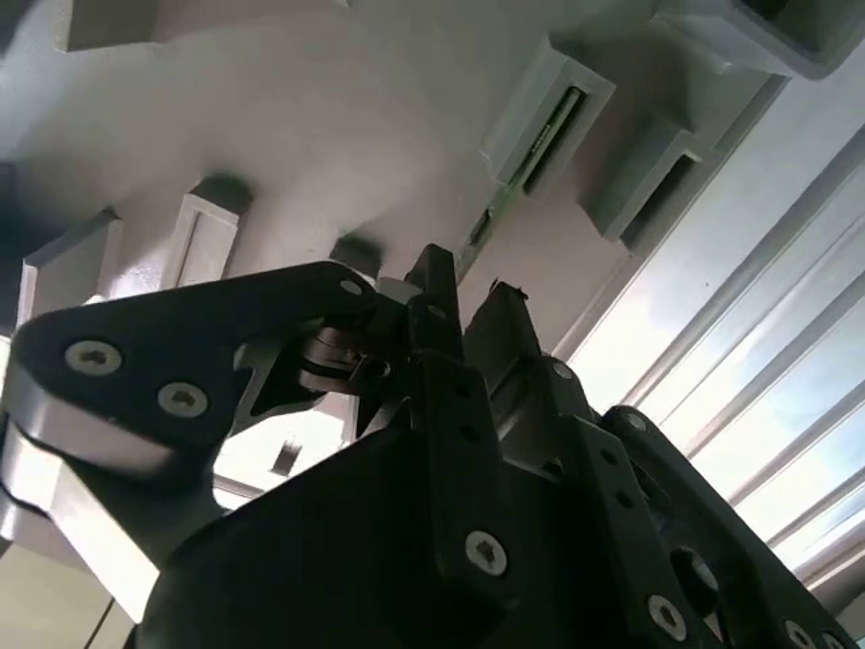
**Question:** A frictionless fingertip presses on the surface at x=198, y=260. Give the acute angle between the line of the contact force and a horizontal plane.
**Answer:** Approximately 86°.

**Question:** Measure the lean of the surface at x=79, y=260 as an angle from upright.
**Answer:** Approximately 2°.

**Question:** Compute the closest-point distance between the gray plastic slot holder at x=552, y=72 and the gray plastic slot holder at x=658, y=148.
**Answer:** Approximately 0.020 m.

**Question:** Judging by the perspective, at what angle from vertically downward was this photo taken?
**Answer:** Approximately 32°.

